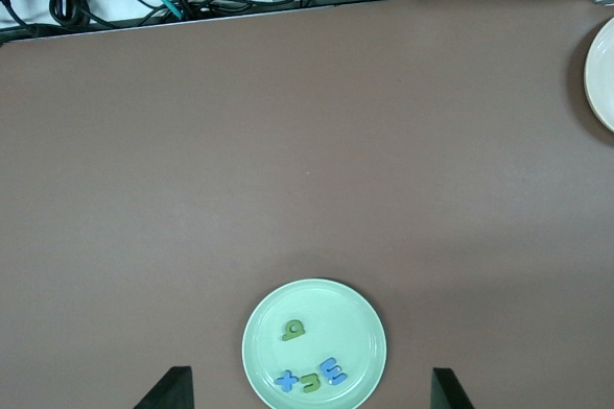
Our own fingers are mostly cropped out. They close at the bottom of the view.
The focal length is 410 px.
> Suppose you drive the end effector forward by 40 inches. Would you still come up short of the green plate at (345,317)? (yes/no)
No
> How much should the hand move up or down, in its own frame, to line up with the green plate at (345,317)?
Down by 3.5 inches
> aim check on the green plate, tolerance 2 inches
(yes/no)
No
